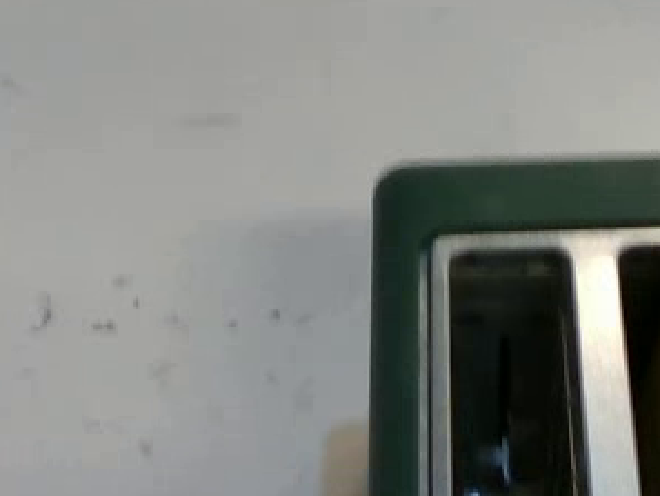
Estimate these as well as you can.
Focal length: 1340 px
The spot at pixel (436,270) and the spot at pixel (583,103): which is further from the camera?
spot at pixel (583,103)
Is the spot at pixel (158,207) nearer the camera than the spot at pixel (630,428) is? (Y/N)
N
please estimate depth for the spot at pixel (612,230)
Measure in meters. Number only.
0.386
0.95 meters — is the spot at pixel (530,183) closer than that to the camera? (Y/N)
Y
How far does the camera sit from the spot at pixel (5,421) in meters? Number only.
0.560
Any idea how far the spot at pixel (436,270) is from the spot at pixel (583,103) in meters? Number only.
0.277
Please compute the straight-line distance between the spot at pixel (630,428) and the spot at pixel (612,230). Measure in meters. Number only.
0.066
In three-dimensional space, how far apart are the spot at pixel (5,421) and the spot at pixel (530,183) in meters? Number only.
0.267
